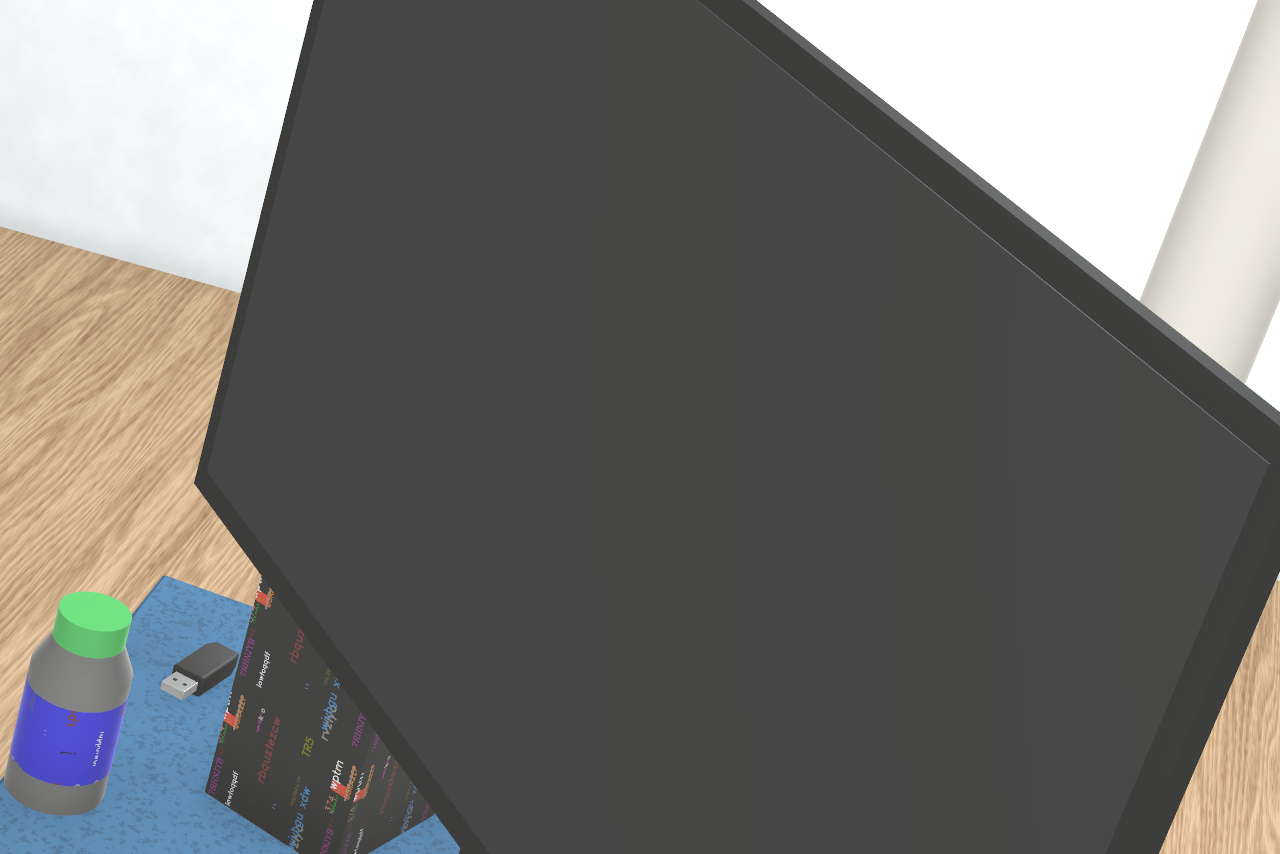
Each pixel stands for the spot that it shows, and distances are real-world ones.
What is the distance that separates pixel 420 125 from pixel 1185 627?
16.37 inches

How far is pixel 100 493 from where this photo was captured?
10.816 feet

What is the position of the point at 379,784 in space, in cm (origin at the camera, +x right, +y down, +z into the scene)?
(-10.9, 15.0, 127.0)

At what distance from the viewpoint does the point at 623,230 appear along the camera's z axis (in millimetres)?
969

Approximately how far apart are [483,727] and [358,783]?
0.222 metres

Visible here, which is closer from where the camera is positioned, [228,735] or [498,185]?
[498,185]

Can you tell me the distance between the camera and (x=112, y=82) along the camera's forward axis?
3.733m

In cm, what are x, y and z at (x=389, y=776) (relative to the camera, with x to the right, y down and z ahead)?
(-10.5, 14.7, 127.5)

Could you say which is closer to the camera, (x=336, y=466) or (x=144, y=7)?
(x=336, y=466)

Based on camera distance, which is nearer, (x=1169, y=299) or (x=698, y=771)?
(x=698, y=771)

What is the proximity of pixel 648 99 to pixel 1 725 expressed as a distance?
2.031m

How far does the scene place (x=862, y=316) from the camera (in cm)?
86.6

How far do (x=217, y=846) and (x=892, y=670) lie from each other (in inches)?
19.41

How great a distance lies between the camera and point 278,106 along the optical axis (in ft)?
12.261

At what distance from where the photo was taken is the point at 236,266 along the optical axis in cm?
383.1

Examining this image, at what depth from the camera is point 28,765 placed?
124.9cm

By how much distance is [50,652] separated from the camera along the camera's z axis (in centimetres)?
123.4

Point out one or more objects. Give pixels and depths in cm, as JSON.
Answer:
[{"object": "bottle", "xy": [72, 708], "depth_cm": 123.3}]
